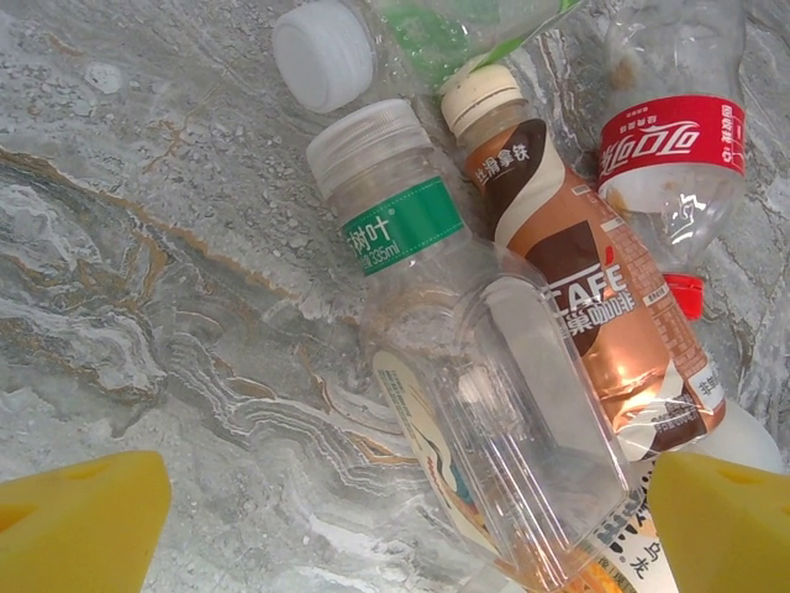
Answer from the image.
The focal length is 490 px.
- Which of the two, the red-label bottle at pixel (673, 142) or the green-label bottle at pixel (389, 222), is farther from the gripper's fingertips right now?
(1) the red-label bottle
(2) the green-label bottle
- 1
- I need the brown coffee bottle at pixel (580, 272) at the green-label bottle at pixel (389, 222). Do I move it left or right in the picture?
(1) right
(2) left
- 2
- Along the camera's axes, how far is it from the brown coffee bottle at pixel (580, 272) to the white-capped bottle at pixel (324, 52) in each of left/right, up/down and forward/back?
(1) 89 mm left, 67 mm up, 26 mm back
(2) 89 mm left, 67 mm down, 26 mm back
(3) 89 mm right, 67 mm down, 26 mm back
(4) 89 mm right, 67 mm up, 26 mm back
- 1
